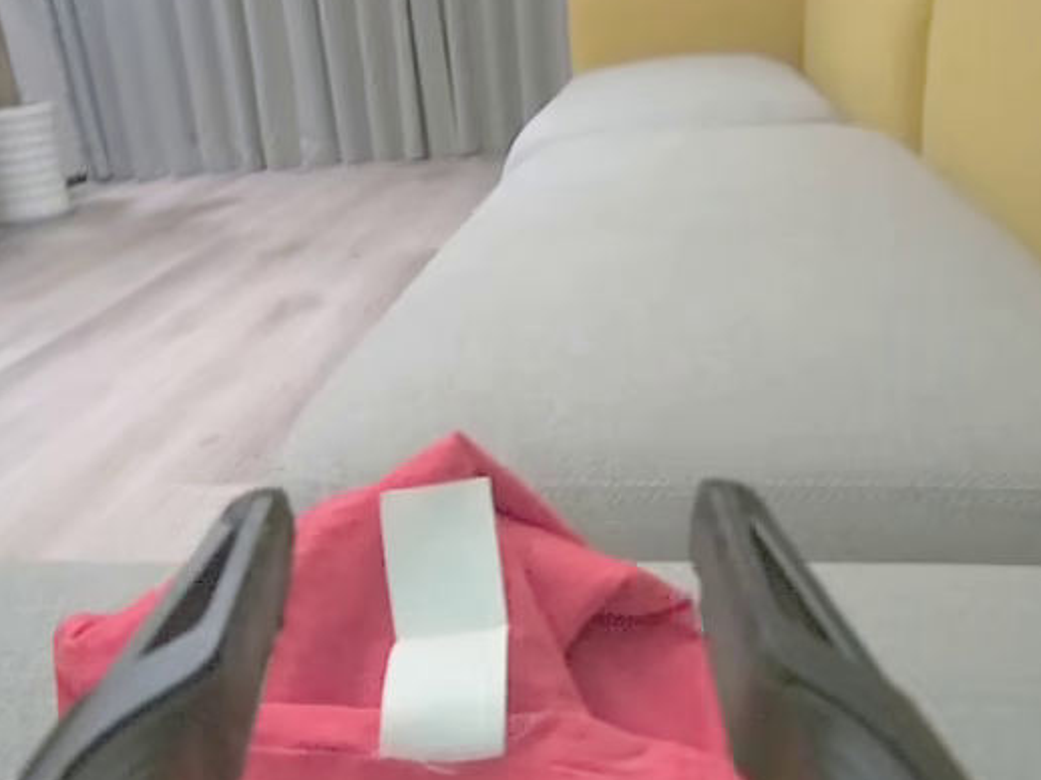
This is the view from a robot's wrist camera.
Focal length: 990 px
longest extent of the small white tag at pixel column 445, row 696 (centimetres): 6
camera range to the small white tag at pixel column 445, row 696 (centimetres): 20
